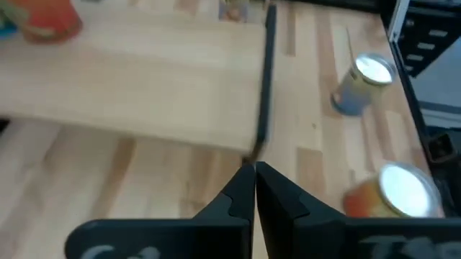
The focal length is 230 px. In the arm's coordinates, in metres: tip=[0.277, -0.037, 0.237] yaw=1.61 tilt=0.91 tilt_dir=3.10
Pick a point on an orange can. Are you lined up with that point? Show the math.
Orange can: at (47, 20)
Spot straight below the gripper: (223, 241)
Gap right in the picture ≈ -0.211 m
Gap up in the picture ≈ 0.201 m
Picture right, in the arm's axes = (cos(yaw), sin(yaw)) = (cos(1.61), sin(1.61)) = (-0.039, 0.999)
Picture up, in the arm's axes = (-sin(yaw), cos(yaw)) = (-0.999, -0.039)
Move = gap right * picture right + gap up * picture up = -0.211 * (-0.039, 0.999) + 0.201 * (-0.999, -0.039) = (-0.193, -0.219) m
Goal = tip + move = (0.277, -0.037) + (-0.193, -0.219) = (0.084, -0.256) m
Distance to move = sqrt((-0.193)^2 + (-0.219)^2) = 0.292 m
Lined up (within 0.02 m)? 0.292 >= 0.02, so no
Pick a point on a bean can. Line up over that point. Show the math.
Bean can: at (370, 75)
Spot straight below the gripper: (223, 241)
Gap right in the picture ≈ 0.227 m
Gap up in the picture ≈ 0.231 m
Picture right, in the arm's axes = (cos(yaw), sin(yaw)) = (cos(1.61), sin(1.61)) = (-0.039, 0.999)
Picture up, in the arm's axes = (-sin(yaw), cos(yaw)) = (-0.999, -0.039)
Move = gap right * picture right + gap up * picture up = 0.227 * (-0.039, 0.999) + 0.231 * (-0.999, -0.039) = (-0.240, 0.218) m
Goal = tip + move = (0.277, -0.037) + (-0.240, 0.218) = (0.037, 0.181) m
Distance to move = sqrt((-0.240)^2 + 0.218^2) = 0.324 m
Lined up to begin with (within 0.02 m)? 0.324 >= 0.02, so no
